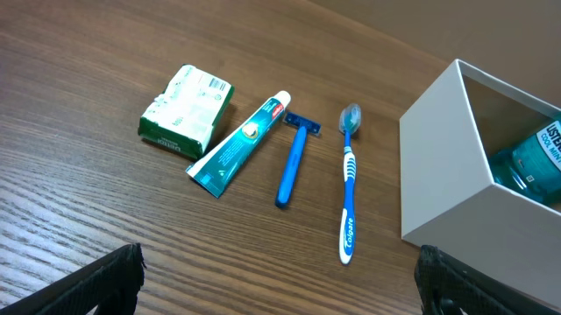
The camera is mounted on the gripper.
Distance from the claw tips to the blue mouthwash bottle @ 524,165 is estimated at 36.1 cm.
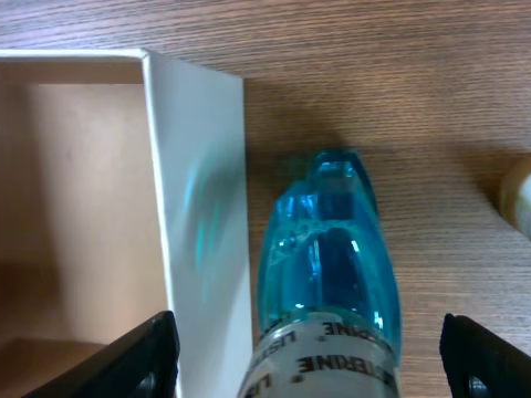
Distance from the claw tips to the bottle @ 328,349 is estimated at 3.1 cm.
